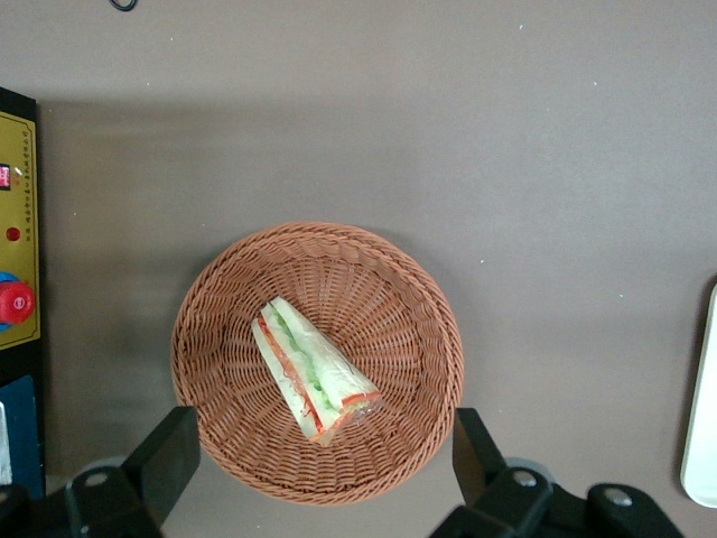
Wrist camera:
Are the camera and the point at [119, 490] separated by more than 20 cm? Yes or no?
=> no
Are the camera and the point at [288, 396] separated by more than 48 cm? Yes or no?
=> no
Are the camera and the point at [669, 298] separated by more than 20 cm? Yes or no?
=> yes
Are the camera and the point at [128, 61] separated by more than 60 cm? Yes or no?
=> no
